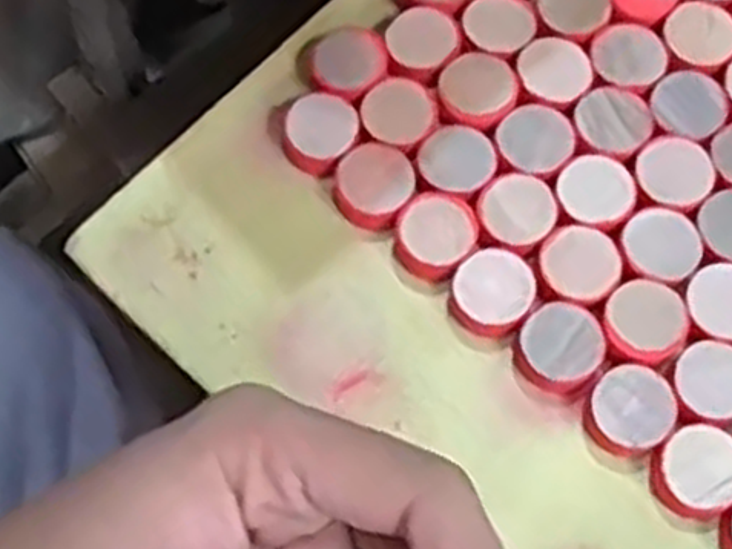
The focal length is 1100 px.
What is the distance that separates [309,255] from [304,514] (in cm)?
10.8

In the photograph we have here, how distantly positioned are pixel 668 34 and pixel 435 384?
12.6 cm

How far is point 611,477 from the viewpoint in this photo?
0.287 m

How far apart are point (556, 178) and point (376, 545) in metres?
0.122

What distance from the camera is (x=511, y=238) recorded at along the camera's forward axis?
30.1cm

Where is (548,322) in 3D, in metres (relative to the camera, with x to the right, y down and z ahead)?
(0.048, 0.013, 0.293)

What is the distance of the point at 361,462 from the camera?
0.213 metres

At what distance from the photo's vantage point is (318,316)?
1.009 feet

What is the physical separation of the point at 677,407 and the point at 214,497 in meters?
0.131

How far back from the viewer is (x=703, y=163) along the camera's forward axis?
12.23 inches

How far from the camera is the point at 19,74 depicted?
904 millimetres

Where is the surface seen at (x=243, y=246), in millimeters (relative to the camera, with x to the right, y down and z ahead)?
(-35, -8, 317)

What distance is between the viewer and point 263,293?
31.1 cm

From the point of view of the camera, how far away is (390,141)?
314 millimetres

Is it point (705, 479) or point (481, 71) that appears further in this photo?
point (481, 71)

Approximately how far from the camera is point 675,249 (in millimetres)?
300

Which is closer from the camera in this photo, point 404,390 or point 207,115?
point 404,390

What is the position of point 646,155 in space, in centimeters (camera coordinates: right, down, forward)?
(7.9, -3.3, 31.2)

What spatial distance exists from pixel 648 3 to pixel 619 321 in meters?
0.102
